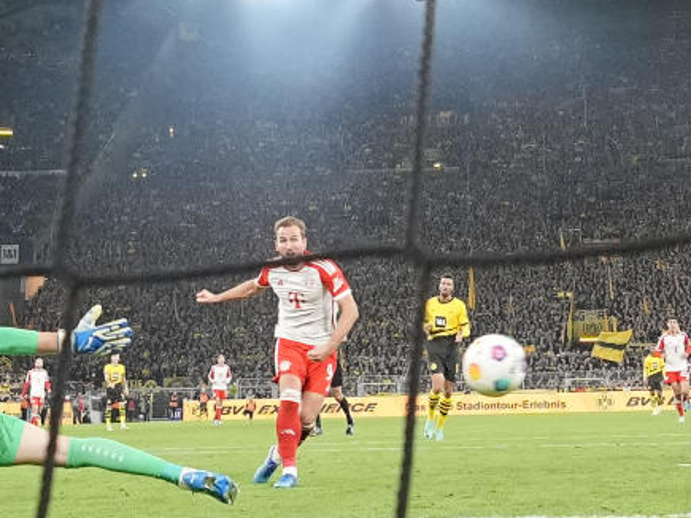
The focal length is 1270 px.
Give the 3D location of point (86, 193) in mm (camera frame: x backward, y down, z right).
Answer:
(-31138, -1648, -6434)

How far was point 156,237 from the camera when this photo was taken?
97.8ft

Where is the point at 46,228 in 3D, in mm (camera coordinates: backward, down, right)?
(-32462, -813, -7766)

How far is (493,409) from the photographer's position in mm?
23582

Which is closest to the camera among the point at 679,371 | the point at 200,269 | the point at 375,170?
the point at 200,269

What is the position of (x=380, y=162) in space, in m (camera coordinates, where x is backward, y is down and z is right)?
(-30.62, -2.29, 0.81)

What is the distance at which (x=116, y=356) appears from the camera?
923 inches

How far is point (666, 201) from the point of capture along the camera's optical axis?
28613mm

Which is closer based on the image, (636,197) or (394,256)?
(394,256)

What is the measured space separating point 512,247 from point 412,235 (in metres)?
24.5

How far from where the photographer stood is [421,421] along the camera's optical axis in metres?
19.2

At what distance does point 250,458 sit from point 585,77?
2304 centimetres

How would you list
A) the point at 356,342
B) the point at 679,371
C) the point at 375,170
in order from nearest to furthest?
1. the point at 679,371
2. the point at 356,342
3. the point at 375,170

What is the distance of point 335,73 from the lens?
3358 centimetres

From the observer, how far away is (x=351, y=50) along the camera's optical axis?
3383cm

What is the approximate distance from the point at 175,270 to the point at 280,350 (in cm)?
441

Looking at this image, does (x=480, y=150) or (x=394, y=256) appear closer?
(x=394, y=256)

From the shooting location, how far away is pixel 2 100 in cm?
3257

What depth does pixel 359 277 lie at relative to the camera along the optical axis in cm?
2550

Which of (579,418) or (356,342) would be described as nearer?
(579,418)

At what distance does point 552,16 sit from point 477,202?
6994 mm

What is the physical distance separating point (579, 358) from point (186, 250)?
934cm

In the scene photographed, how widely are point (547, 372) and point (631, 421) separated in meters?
6.83
